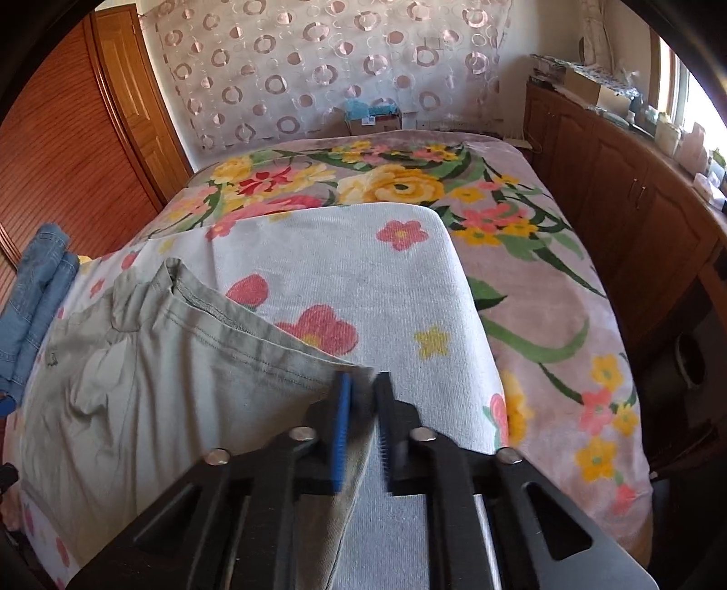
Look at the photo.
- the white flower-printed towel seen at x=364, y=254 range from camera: 18.6 centimetres
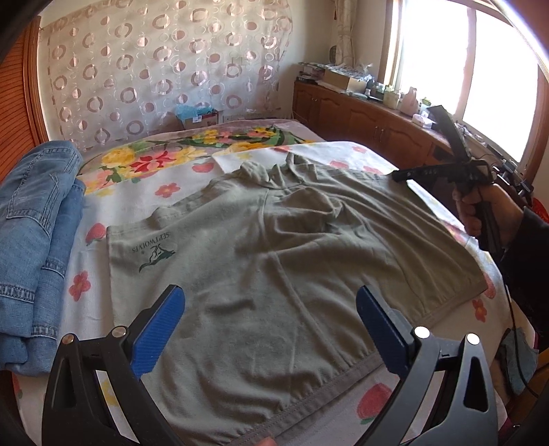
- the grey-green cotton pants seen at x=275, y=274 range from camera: 17.5 centimetres
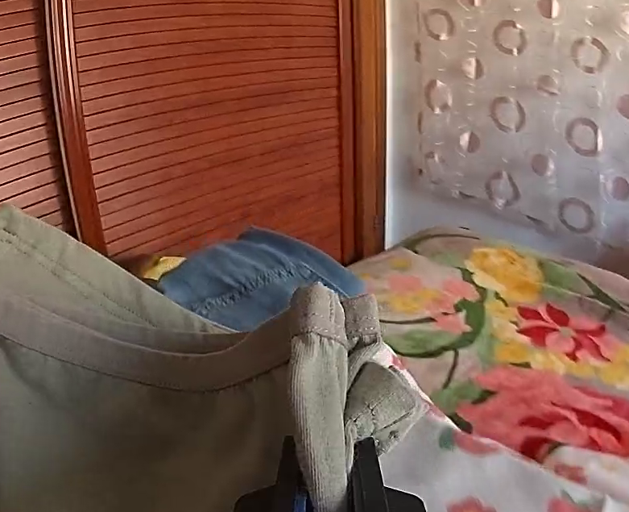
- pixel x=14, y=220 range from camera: 19.8 centimetres
